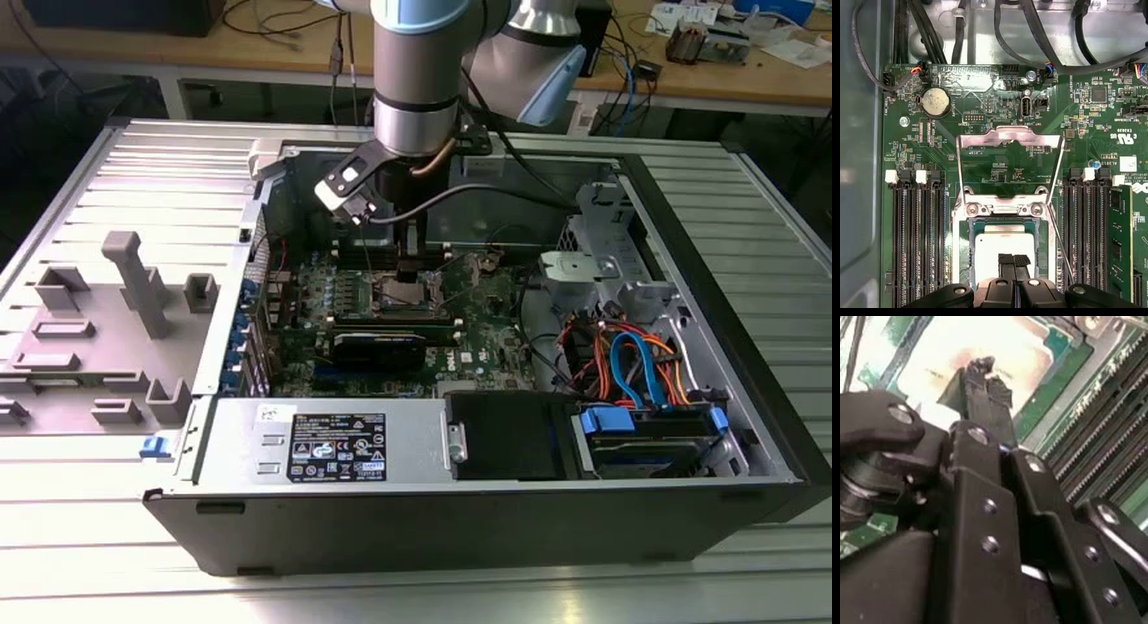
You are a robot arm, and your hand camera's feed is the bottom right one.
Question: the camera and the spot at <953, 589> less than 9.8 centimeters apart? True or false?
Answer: true

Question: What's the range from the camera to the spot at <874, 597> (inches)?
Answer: 2.9 inches

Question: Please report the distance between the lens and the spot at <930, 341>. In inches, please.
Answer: 6.6 inches

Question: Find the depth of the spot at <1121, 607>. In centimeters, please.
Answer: 9.1 centimeters

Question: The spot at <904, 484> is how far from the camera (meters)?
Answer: 0.113 meters

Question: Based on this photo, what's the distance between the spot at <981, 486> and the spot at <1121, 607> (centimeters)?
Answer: 3.2 centimeters

